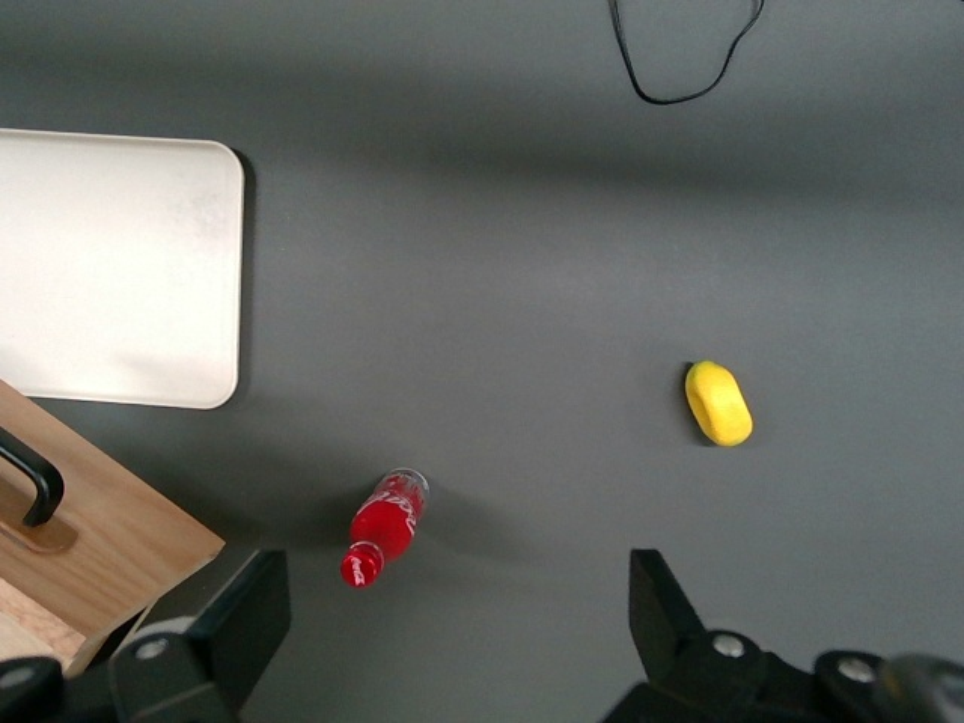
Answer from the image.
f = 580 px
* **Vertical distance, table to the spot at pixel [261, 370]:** 0 cm.
